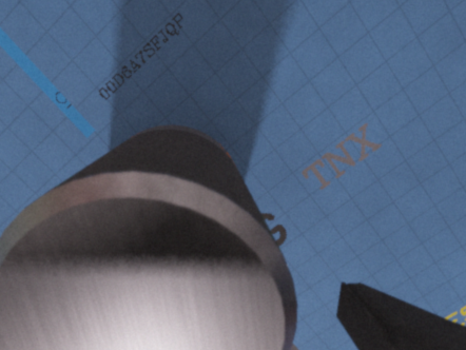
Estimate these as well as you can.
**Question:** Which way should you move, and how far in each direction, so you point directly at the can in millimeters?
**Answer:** 1mm left / 21mm up.

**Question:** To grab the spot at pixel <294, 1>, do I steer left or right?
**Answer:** Right.

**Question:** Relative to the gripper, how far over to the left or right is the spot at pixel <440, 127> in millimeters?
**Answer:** 136mm right.

